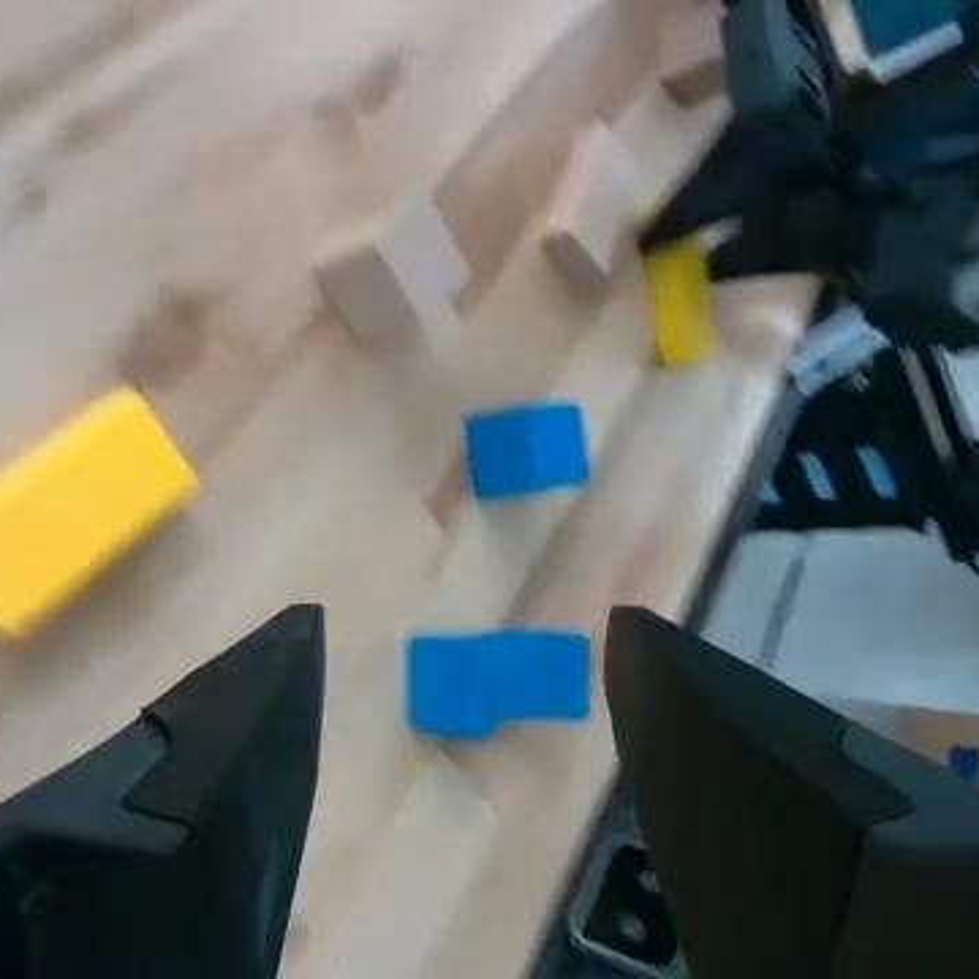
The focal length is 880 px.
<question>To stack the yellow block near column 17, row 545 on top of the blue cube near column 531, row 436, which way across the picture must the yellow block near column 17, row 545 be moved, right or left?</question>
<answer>Right.</answer>
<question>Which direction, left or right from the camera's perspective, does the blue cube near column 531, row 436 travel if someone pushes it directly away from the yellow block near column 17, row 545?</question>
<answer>Right.</answer>
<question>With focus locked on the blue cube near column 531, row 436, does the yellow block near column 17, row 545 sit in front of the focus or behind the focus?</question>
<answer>In front of the focus.</answer>
